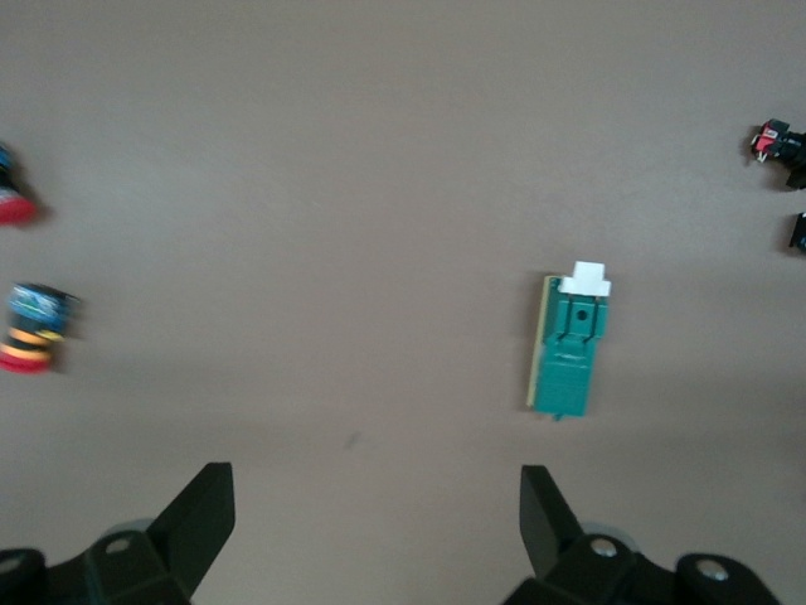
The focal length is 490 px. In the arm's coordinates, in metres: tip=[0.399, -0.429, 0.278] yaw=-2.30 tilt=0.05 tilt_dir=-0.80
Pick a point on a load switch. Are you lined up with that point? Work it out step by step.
Load switch: pixel (568, 347)
Going straight down, the gripper lands at: (395, 364)
Gap right in the picture ≈ 0.149 m
Gap up in the picture ≈ 0.016 m
Picture right, in the arm's axes = (cos(yaw), sin(yaw)) = (cos(-2.30), sin(-2.30)) = (-0.666, -0.746)
Picture up, in the arm's axes = (-sin(yaw), cos(yaw)) = (0.746, -0.666)
Move = gap right · picture right + gap up · picture up = 0.149 · (-0.666, -0.746) + 0.016 · (0.746, -0.666) = (-0.087, -0.122) m
New position = tip + move = (0.399, -0.429) + (-0.087, -0.122) = (0.312, -0.551) m
Length of the move = √((-0.087)² + (-0.122)²) = 0.150 m
Lined up (within 0.02 m)? 0.150 ≥ 0.02, so no
